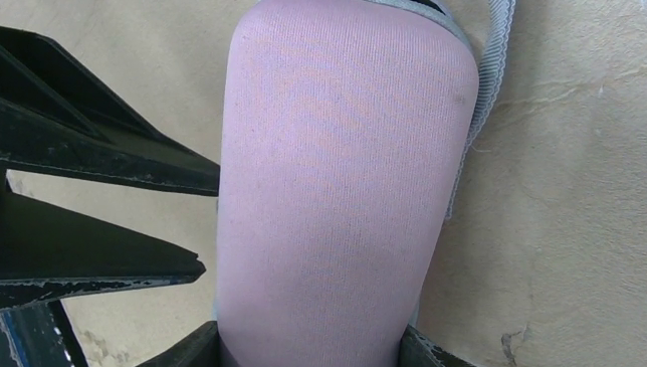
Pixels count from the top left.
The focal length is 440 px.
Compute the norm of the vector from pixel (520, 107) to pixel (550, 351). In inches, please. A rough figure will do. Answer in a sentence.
A string stretched from pixel (520, 107) to pixel (550, 351) would measure 3 in.

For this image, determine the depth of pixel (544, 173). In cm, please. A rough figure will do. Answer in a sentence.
The depth of pixel (544, 173) is 14 cm.

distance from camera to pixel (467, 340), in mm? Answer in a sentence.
The distance from the camera to pixel (467, 340) is 156 mm.

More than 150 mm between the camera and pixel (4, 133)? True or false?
False

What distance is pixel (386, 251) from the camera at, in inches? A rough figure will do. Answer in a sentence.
The depth of pixel (386, 251) is 5 in.

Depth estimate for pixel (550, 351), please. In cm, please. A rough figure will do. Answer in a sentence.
Seen from the camera, pixel (550, 351) lies at a depth of 14 cm.

